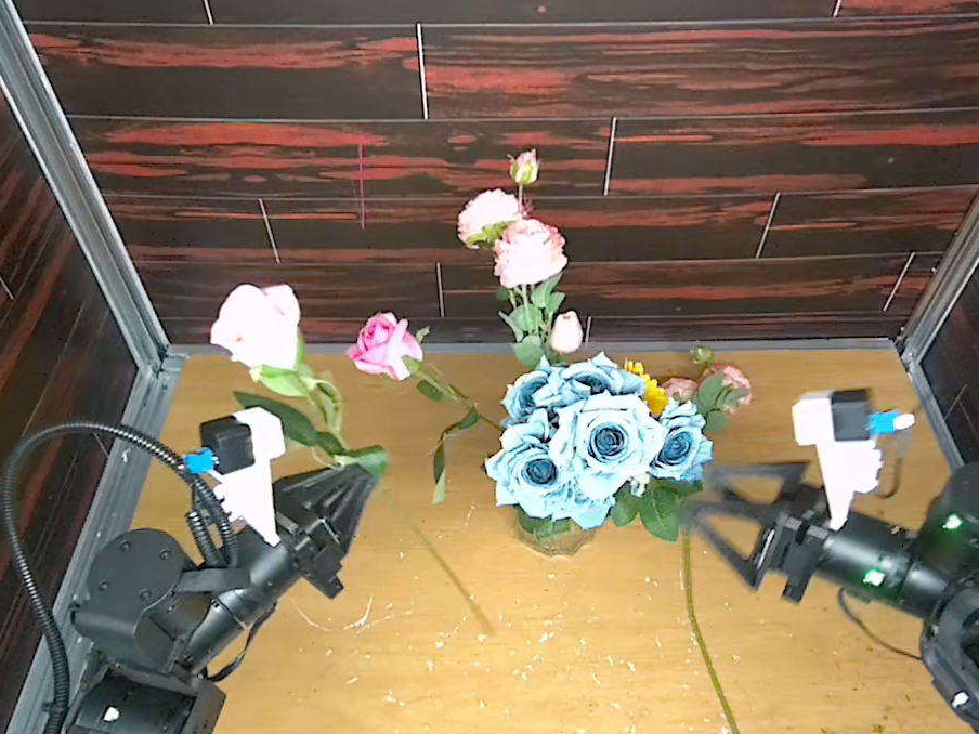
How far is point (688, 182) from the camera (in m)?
1.002
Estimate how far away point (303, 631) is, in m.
0.939
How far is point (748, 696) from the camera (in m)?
0.886
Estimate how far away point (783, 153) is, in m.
0.979
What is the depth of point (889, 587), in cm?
54.3
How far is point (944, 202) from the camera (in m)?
1.057
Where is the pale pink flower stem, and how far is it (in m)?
(718, 392), 1.086 m
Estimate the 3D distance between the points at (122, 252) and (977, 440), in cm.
122.5
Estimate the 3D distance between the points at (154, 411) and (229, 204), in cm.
34.3
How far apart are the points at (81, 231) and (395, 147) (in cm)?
44.5
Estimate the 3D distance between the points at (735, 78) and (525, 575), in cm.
63.5
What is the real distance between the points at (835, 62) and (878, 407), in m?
0.544
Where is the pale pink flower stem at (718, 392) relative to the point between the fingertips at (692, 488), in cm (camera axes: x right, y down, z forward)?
15.2, -9.4, 46.5
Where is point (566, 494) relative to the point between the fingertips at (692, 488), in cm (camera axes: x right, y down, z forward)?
-9.4, 0.8, 4.2
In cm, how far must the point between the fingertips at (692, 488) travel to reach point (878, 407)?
14.7
